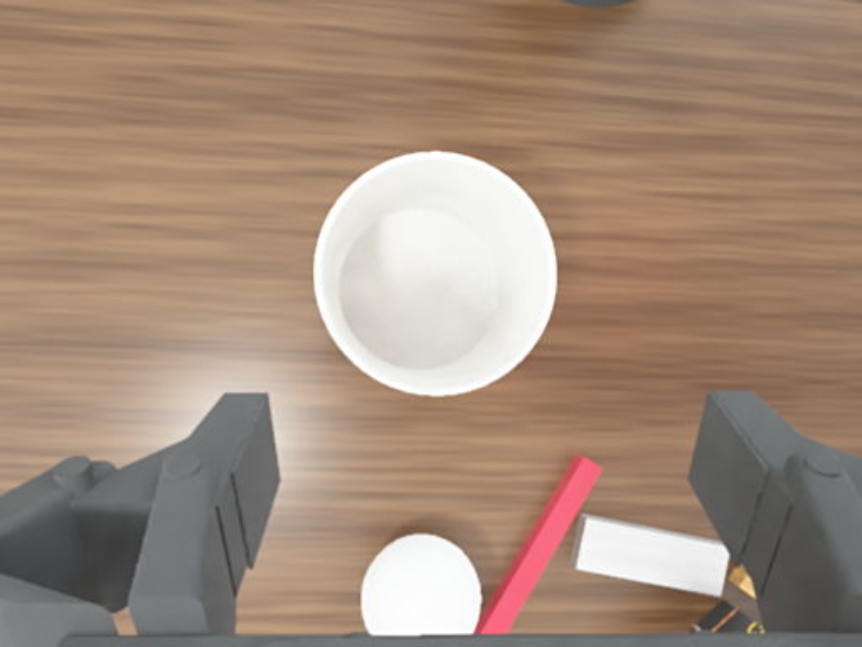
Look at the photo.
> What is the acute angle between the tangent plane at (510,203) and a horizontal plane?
89 deg.
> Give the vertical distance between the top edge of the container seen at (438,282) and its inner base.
6.2 centimeters.
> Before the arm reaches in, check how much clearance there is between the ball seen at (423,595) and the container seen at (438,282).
5.7 centimeters.
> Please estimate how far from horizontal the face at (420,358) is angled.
0 deg.
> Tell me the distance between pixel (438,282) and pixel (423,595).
11.3 centimeters.
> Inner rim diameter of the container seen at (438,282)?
6.8 centimeters.
